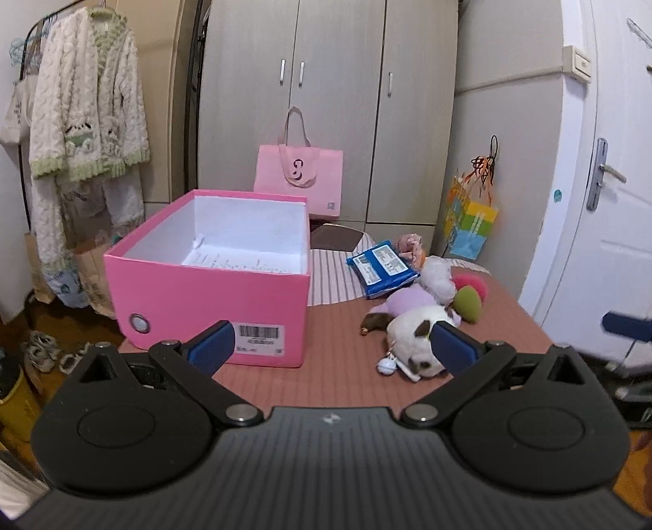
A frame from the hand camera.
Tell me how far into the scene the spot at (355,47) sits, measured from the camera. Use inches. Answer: 38.2
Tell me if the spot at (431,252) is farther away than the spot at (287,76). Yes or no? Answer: yes
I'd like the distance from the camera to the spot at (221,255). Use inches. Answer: 20.1
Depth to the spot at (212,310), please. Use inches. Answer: 10.3
